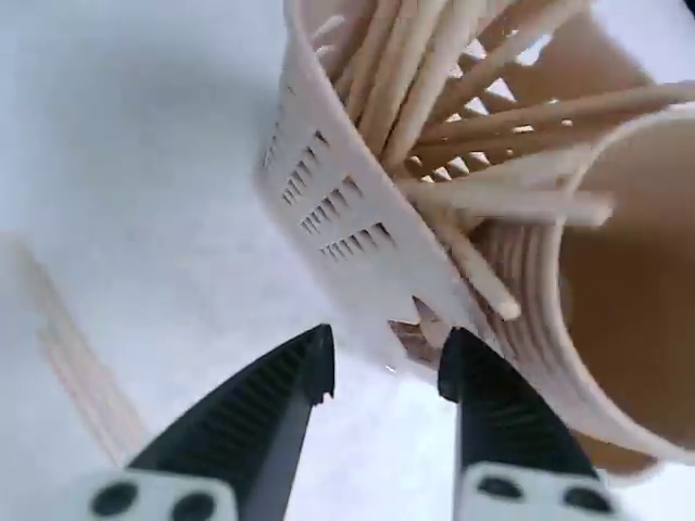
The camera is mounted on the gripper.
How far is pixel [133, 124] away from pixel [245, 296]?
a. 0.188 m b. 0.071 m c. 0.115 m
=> c. 0.115 m
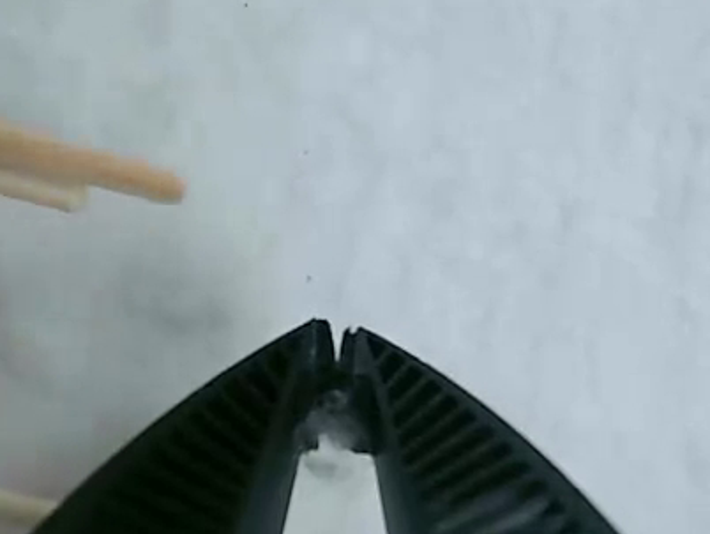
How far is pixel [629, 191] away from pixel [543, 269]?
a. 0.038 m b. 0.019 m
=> a. 0.038 m
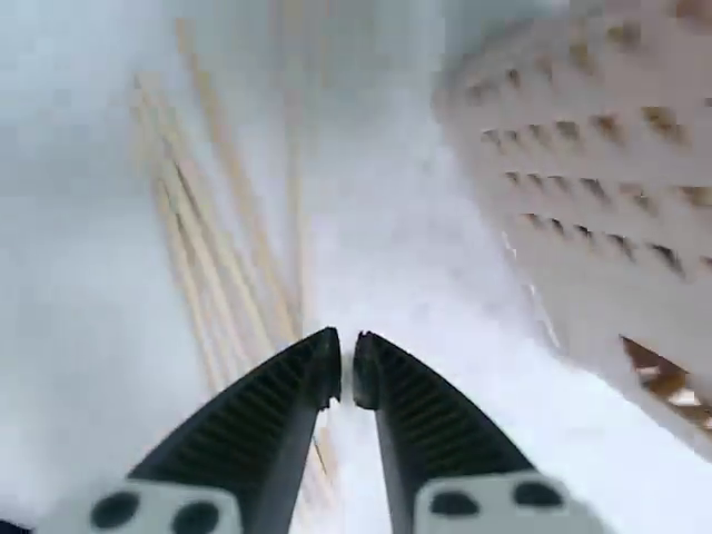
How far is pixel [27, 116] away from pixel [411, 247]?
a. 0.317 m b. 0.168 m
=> b. 0.168 m
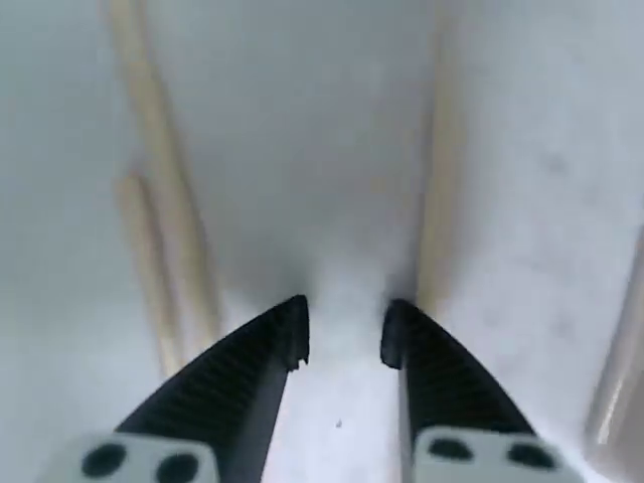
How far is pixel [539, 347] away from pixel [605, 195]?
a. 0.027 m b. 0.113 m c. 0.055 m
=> c. 0.055 m
